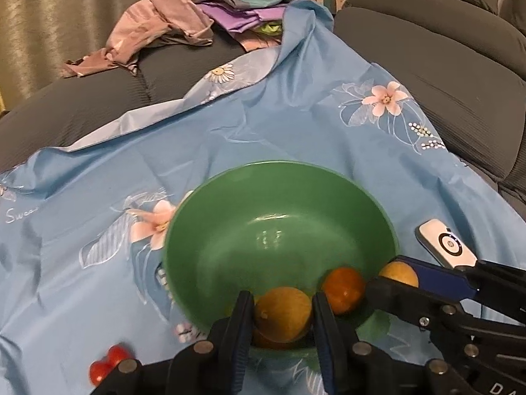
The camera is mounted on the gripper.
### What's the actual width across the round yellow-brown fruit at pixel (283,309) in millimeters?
It's about 24 mm across.

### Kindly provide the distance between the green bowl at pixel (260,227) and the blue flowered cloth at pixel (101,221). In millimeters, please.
That's roughly 247 mm.

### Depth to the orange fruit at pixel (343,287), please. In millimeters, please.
It's roughly 222 mm from the lens.

